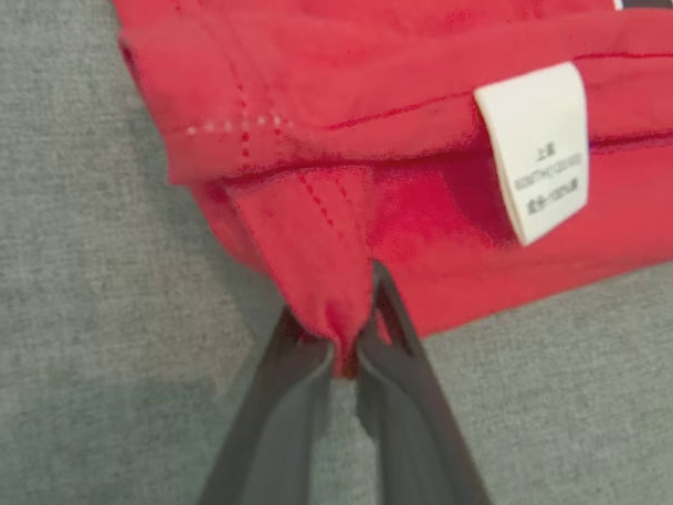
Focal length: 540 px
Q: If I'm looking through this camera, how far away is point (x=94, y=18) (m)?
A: 0.110 meters or so.
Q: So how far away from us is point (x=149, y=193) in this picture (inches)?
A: Point (x=149, y=193) sits about 4.2 inches away.
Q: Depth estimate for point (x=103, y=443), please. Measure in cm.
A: 9.7 centimeters from the camera.
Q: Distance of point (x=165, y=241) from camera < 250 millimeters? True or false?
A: True.
